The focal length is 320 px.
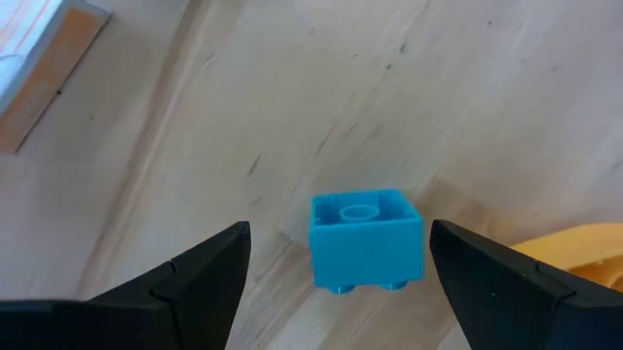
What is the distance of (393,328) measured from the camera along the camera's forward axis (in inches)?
5.13

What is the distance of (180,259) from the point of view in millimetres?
76

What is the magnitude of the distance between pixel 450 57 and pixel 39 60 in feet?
0.432

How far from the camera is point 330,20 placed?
0.104m

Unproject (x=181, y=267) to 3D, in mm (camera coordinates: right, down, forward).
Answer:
(-30, 20, 71)

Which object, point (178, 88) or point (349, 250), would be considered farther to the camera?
point (178, 88)

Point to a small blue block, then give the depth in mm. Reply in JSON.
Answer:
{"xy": [367, 238], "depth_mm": 87}

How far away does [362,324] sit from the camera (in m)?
0.130

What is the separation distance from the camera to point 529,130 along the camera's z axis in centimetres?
11.1

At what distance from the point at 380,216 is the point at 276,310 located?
63mm

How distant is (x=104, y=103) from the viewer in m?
0.111

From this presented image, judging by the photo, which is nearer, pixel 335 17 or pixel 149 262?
pixel 335 17

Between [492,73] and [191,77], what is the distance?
10.4 centimetres

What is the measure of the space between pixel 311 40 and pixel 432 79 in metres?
0.043

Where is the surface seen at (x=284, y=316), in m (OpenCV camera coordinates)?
(-0.012, 0.057, 0.130)

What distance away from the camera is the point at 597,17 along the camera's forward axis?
103 millimetres

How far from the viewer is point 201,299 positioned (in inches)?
2.76
